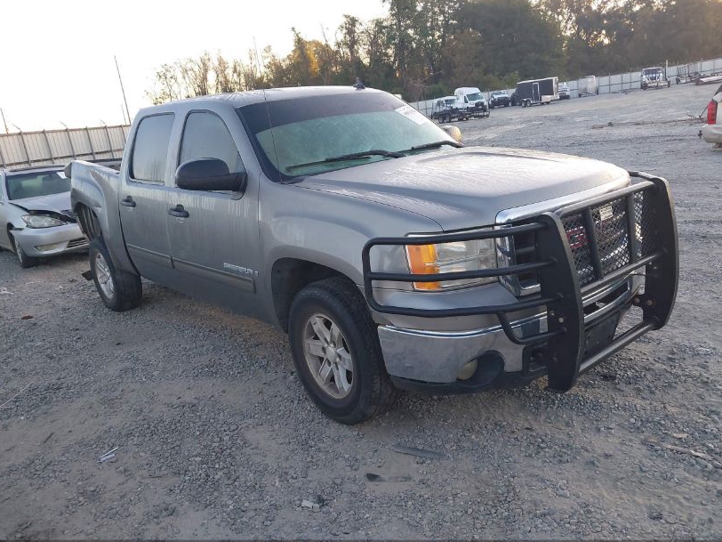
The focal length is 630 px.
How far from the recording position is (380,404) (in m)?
3.44

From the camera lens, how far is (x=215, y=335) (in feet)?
18.3

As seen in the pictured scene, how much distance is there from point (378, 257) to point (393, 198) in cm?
36

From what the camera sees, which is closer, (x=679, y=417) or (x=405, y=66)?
(x=679, y=417)

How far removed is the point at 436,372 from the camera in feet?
10.0

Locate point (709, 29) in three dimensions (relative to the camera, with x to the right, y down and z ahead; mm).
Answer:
(43719, -30182, 79283)

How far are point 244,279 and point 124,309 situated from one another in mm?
2926

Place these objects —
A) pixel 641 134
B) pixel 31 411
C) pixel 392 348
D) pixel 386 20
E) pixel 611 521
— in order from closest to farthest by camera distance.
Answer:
pixel 611 521 → pixel 392 348 → pixel 31 411 → pixel 641 134 → pixel 386 20

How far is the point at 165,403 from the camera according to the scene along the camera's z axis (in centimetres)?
429

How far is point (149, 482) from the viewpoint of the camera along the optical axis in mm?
3352

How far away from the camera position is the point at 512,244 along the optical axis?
3.00 meters

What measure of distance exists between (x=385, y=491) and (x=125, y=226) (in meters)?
3.70

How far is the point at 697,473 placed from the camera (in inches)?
114

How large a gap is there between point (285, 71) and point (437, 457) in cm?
5300

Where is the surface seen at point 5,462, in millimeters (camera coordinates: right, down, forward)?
(-2137, 1150, 3764)

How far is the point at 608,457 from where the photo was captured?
309 cm

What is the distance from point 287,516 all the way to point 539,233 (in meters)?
1.76

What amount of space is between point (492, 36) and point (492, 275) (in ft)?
274

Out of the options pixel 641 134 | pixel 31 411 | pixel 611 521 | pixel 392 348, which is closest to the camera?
pixel 611 521

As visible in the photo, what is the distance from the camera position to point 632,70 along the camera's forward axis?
80.1 meters

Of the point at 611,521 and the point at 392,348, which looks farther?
the point at 392,348

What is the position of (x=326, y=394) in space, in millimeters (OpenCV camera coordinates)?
(-202, 731, 3718)

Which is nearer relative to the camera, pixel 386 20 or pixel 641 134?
pixel 641 134
